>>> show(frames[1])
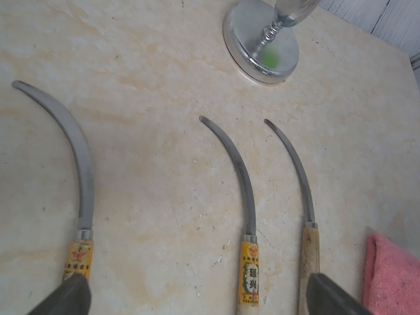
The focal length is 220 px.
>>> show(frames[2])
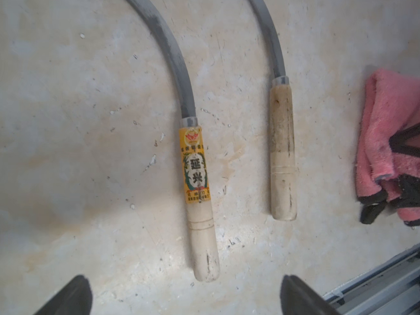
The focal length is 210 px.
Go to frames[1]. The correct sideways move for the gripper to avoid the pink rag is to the left.
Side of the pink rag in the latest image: right.
